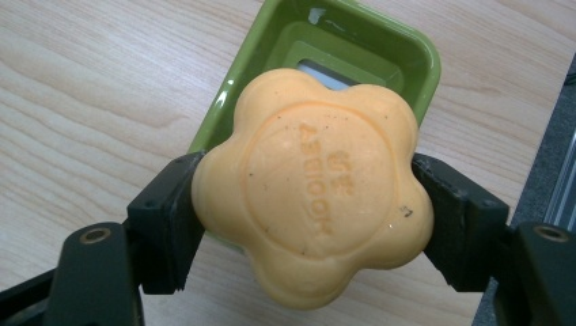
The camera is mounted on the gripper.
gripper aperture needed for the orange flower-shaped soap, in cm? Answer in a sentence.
To grasp the orange flower-shaped soap, the gripper must open about 5.7 centimeters.
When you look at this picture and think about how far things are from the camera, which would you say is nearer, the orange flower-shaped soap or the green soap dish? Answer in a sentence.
Of the orange flower-shaped soap and the green soap dish, the lower depth value goes to the orange flower-shaped soap.
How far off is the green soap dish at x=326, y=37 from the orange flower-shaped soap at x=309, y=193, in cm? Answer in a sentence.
In the real scene, the orange flower-shaped soap at x=309, y=193 and the green soap dish at x=326, y=37 are separated by 12.1 centimeters, point to point.
